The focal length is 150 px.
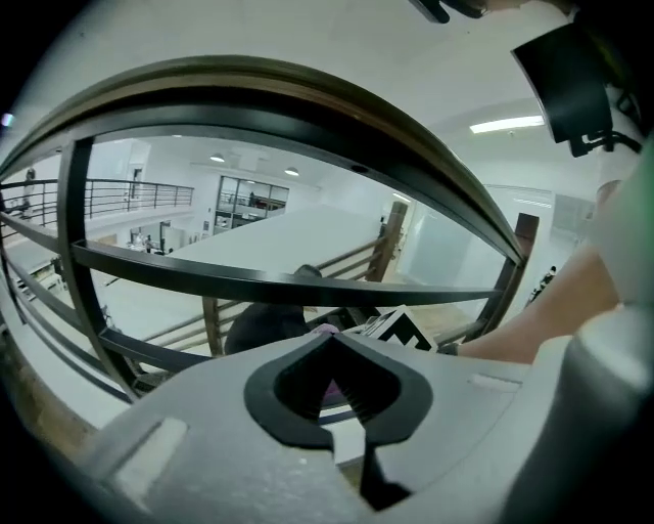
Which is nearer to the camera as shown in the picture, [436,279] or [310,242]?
[310,242]

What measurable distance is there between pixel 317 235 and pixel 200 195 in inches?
298.40

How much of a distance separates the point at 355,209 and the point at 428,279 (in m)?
2.298

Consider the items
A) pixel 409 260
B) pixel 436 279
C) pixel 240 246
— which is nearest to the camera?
pixel 240 246

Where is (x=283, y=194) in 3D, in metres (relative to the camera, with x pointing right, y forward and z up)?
(-2.203, 7.088, 3.076)

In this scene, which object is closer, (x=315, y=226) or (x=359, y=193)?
(x=315, y=226)

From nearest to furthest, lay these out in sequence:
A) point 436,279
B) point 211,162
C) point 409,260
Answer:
point 436,279, point 409,260, point 211,162

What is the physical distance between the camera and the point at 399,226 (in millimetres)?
1777

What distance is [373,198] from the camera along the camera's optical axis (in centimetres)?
274.1

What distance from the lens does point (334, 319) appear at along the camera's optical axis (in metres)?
1.817

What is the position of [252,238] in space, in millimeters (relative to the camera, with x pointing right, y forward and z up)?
(-805, 1540, 202)

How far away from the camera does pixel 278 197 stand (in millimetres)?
7065

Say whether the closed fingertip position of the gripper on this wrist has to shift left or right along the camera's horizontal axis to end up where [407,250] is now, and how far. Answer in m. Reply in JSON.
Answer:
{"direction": "right", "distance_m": 1.837}

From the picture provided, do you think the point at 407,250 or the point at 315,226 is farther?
the point at 407,250

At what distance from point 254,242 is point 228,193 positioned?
273.07 inches

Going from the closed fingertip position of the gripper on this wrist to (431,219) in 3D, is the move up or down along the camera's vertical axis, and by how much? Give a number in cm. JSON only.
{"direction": "up", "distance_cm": 94.6}

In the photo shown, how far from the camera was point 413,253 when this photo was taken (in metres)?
3.479

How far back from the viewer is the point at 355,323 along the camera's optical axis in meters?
1.582

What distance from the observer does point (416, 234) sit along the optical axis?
334.7 cm

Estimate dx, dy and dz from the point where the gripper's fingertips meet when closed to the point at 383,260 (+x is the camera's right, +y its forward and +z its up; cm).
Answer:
(68.6, 178.0, 2.2)

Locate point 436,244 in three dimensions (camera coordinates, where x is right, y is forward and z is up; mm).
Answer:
(2362, 2979, 303)

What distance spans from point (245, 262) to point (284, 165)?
234.88 inches

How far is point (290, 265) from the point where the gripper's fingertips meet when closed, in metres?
1.661

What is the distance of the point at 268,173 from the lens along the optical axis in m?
5.976

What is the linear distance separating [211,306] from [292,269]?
3.459ft

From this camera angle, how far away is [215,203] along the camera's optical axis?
6.102m

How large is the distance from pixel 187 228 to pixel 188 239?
0.557 metres
